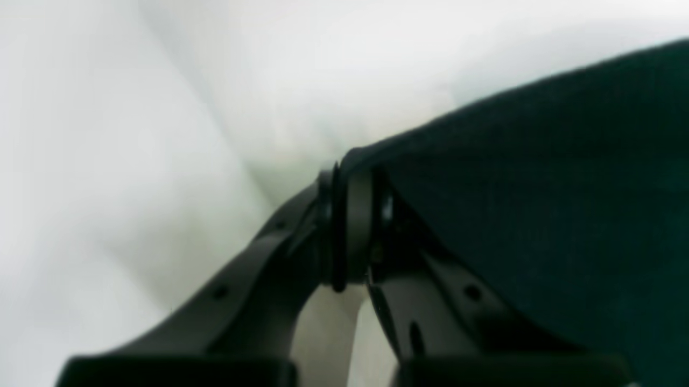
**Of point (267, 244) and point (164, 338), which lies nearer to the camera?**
Point (164, 338).

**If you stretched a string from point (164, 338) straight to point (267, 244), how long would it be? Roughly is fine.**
Roughly 3 cm.

